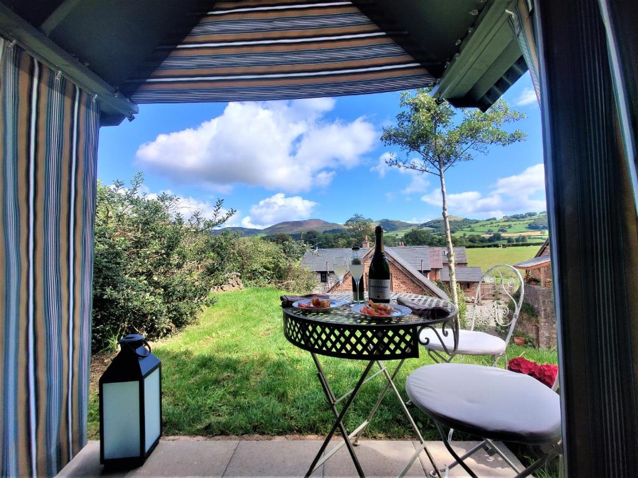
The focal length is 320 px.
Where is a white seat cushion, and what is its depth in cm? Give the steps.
Pixel: (486, 401)
Opposite edges: (406, 381), (559, 421)
Span in the image = sqrt((559 - 406)^2 + (421 - 381)^2) = 158 px
True span ≈ 44.7 cm
Depth = focal length * true span / span in the image = 320 * 44.7 / 158 = 90.5 cm
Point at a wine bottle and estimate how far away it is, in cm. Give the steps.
Pixel: (379, 271)
Opposite edges: (379, 226), (379, 301)
Span in the image = 301 - 226 = 75 px
True span ≈ 29.0 cm
Depth = focal length * true span / span in the image = 320 * 29.0 / 75 = 123.7 cm
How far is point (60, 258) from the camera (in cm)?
123.3
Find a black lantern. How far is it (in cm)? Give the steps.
Pixel: (130, 404)
Opposite edges: (124, 465), (136, 334)
Span in the image = sqrt((136 - 124)^2 + (465 - 334)^2) = 132 px
True span ≈ 50.1 cm
Depth = focal length * true span / span in the image = 320 * 50.1 / 132 = 121.5 cm
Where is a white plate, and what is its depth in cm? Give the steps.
Pixel: (394, 305)
Opposite edges: (352, 309), (411, 311)
Span in the image = sqrt((411 - 352)^2 + (311 - 309)^2) = 59 px
True span ≈ 19.9 cm
Depth = focal length * true span / span in the image = 320 * 19.9 / 59 = 107.9 cm
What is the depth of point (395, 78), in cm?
162.3
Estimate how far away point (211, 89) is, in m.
1.593
